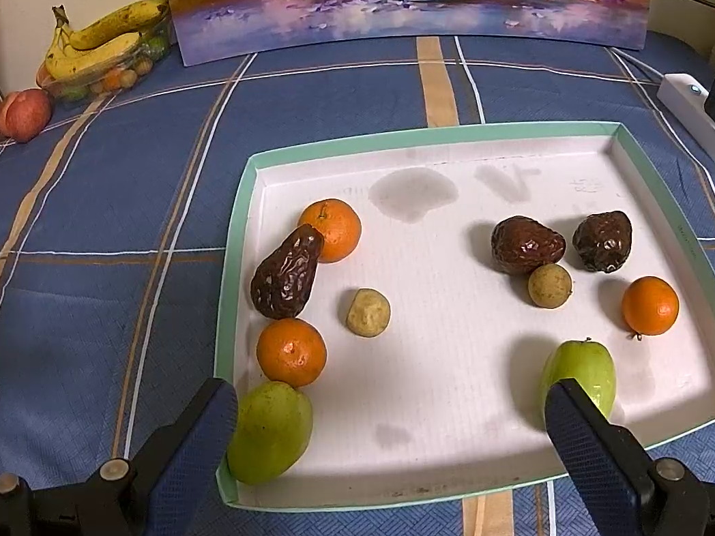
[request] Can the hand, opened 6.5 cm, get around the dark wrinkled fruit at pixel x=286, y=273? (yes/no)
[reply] yes
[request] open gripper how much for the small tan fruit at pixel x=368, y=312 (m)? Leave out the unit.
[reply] 0.02
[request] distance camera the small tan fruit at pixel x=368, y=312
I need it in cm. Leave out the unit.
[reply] 21
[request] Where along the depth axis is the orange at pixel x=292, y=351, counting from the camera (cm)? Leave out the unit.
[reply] 20
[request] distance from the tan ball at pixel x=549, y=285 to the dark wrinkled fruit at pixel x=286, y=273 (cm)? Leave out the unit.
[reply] 14
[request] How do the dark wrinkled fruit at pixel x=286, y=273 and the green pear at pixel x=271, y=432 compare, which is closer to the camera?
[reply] green pear
